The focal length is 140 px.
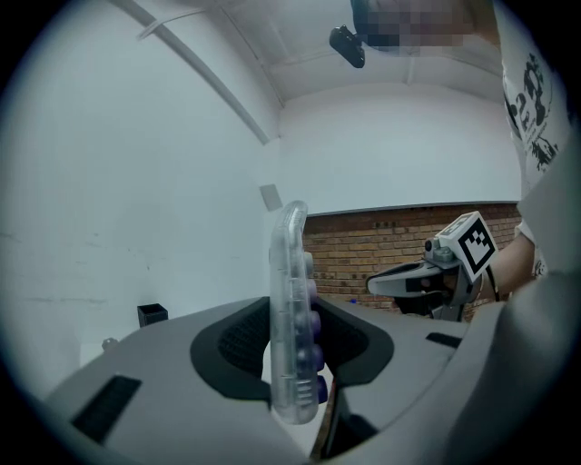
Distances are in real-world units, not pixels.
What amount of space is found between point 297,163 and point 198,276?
4.069 feet

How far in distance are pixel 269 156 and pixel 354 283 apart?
1421 mm

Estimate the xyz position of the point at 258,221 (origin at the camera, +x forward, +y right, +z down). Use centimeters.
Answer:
(111.1, -27.4, -9.1)

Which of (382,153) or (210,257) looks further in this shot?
(382,153)

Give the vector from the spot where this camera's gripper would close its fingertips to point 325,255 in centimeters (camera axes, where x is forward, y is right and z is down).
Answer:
(111.8, 30.4, 16.3)

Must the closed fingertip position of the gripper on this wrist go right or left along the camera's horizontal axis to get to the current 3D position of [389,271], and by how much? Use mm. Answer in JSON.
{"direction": "right", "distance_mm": 153}

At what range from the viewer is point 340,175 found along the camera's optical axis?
1.095 meters

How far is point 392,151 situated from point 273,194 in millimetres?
1150

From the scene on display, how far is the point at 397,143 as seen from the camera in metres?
0.949

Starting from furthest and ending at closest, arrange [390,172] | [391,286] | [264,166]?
1. [264,166]
2. [390,172]
3. [391,286]

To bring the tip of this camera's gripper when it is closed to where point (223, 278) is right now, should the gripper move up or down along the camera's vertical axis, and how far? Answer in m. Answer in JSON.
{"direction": "down", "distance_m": 0.219}

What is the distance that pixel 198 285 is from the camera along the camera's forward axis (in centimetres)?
57.8

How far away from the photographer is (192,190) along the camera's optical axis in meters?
0.586

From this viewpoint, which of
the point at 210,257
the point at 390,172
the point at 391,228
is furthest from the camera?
the point at 391,228

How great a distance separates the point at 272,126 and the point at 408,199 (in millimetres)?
1524

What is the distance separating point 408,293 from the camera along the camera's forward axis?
5.52 inches

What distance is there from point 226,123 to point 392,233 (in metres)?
1.583

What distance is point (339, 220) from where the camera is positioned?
122.4cm

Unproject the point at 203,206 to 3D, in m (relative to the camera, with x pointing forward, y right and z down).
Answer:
(0.649, -0.464, -0.135)

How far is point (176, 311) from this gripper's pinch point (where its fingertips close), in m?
0.685

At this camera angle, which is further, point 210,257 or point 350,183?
point 350,183

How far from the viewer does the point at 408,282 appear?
140 mm

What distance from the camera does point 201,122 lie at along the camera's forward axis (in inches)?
22.93

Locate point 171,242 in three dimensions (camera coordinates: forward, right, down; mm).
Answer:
(479, -518, 43)

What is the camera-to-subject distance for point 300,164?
124.5 centimetres

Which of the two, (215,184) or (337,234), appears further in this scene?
(337,234)

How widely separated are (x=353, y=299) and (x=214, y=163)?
1.462 meters
